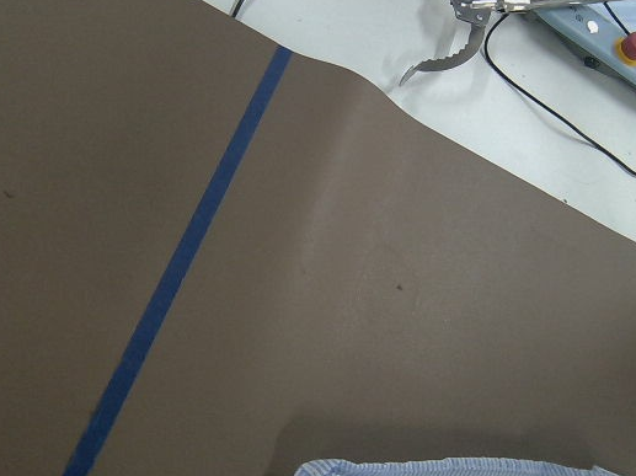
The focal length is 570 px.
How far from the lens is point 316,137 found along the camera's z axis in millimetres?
346

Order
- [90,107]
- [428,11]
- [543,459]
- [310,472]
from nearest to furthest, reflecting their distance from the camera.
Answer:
[310,472]
[90,107]
[543,459]
[428,11]

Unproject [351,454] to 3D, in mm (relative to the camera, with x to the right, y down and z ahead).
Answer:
(17, 111, 296)

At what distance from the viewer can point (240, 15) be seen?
0.481 meters

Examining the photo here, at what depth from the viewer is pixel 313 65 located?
1.183 feet

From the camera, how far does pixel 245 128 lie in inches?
13.07

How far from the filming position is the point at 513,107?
563mm

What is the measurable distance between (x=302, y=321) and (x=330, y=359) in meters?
0.025

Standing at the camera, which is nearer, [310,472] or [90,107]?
[310,472]

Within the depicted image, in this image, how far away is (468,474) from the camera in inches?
11.35

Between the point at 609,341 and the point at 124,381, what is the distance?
305 mm

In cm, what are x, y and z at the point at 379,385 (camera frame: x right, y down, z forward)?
(3.4, 8.0, 31.2)

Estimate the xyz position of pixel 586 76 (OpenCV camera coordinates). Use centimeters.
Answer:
(29.6, -17.8, 61.6)

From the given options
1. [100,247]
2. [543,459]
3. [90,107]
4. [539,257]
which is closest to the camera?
[100,247]

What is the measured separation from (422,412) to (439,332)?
4.7 cm

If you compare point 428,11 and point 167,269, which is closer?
point 167,269

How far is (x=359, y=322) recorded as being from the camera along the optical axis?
32.0 centimetres

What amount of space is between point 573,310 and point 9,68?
36.3 cm

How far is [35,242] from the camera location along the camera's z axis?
0.275 meters

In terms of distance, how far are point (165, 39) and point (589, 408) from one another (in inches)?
13.48

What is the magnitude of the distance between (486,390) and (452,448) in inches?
1.61

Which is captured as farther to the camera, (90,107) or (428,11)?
(428,11)

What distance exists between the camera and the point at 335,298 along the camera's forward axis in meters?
0.319
